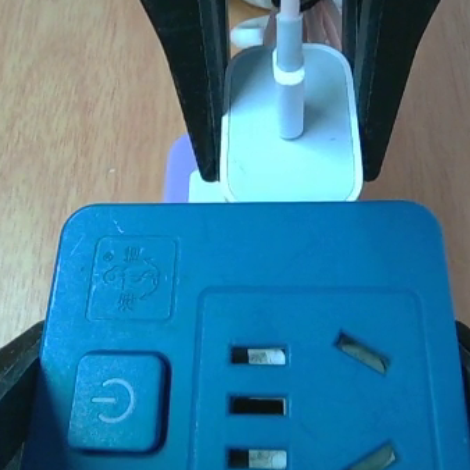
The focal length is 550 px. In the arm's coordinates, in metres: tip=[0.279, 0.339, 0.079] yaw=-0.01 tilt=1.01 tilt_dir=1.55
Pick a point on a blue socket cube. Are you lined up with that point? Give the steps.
Blue socket cube: pixel (260, 246)
Where the gripper would land, going straight down: (247, 352)
Error right in the image ≈ 0.002 m
Error up in the image ≈ 0.010 m
Image right, in the arm's axes = (cos(yaw), sin(yaw)) = (cos(-0.01), sin(-0.01)) = (1.000, -0.010)
Image up, in the arm's axes = (-sin(yaw), cos(yaw)) = (0.010, 1.000)
Move = error right × image right + error up × image up = 0.002 × (1.000, -0.010) + 0.010 × (0.010, 1.000) = (0.002, 0.010) m
Goal = tip + move = (0.279, 0.339) + (0.002, 0.010) = (0.281, 0.349) m
Distance to move = √(0.002² + 0.010²) = 0.010 m
Lined up (within 0.02 m)? 0.010 < 0.02, so yes
